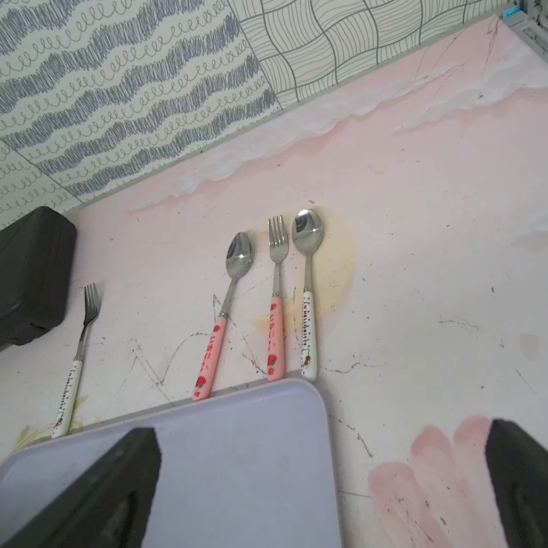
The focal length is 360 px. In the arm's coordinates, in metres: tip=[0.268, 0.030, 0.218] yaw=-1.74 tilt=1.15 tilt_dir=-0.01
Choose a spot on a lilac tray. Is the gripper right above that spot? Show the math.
Lilac tray: pixel (246, 493)
Going straight down, the gripper lands at: (422, 502)
Offset right in the image ≈ -0.139 m
Offset up in the image ≈ 0.008 m
Image right, in the arm's axes = (cos(yaw), sin(yaw)) = (cos(-1.74), sin(-1.74)) = (-0.168, -0.986)
Image up, in the arm's axes = (-sin(yaw), cos(yaw)) = (0.986, -0.168)
Move = offset right × image right + offset up × image up = -0.139 × (-0.168, -0.986) + 0.008 × (0.986, -0.168) = (0.031, 0.136) m
Goal = tip + move = (0.268, 0.030) + (0.031, 0.136) = (0.299, 0.166) m
Length of the move = √(0.031² + 0.136²) = 0.139 m
Lined up (within 0.02 m)? 0.139 ≥ 0.02, so no
